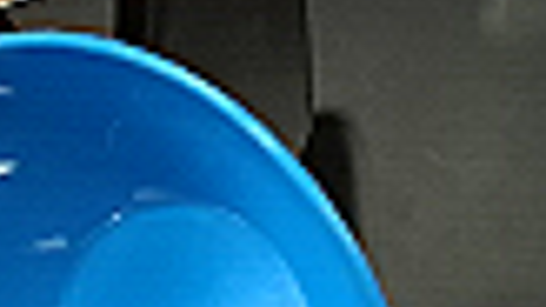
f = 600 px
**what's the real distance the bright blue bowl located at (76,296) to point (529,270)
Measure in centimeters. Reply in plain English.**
As the crow flies, the bright blue bowl located at (76,296) to point (529,270) is 28.6 centimeters.

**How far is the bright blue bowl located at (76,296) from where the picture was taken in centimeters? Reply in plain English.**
The z-distance from the camera to the bright blue bowl located at (76,296) is 18.7 centimeters.

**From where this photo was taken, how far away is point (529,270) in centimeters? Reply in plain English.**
Point (529,270) has a depth from the camera of 36.8 centimeters.

